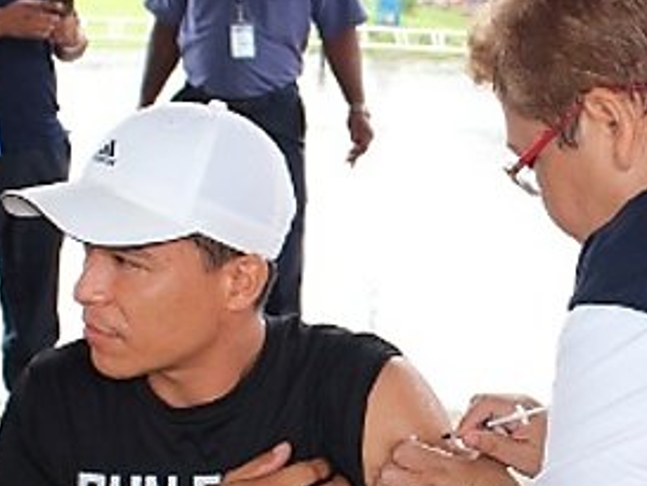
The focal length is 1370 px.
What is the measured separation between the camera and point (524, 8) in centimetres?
126

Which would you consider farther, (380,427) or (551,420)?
(380,427)

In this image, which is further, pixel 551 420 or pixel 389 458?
pixel 389 458

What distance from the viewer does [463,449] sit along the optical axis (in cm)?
147

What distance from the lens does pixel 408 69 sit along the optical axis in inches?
590

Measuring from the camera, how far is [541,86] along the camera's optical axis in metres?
1.23

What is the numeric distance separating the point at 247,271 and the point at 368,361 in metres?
0.17

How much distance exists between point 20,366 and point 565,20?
3.06 meters

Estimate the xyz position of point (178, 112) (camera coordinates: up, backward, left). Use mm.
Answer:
(144, -1527, 158)

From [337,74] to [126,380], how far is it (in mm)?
3388

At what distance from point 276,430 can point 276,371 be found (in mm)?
72

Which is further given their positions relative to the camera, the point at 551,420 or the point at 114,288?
the point at 114,288

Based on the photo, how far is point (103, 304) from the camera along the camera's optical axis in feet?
5.04

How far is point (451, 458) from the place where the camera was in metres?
1.42

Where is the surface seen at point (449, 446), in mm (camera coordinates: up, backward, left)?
(-218, -1471, -135)

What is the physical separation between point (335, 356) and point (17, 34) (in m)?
2.28

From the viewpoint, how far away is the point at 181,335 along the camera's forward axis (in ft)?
5.04

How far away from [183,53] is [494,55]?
352cm

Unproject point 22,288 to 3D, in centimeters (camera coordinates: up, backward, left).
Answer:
(-13, -396, 85)

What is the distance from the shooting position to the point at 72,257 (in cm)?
586

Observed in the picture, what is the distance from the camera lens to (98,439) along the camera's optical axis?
5.14 feet
